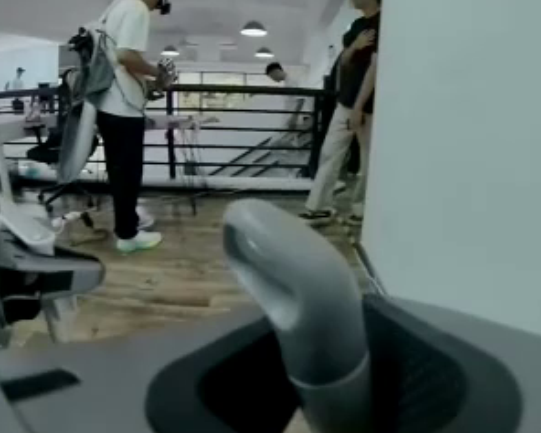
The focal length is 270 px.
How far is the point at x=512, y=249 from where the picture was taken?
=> Roughly 0.43 m from the viewpoint.
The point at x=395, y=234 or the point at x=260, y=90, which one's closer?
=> The point at x=395, y=234, it seems.
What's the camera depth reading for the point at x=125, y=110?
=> That's 1.34 m.
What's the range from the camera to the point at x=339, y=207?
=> The camera is 2.29 m from the point at x=339, y=207.
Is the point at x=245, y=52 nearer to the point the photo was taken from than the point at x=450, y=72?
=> No.
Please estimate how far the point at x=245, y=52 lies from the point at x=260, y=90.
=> About 3.41 m apart.
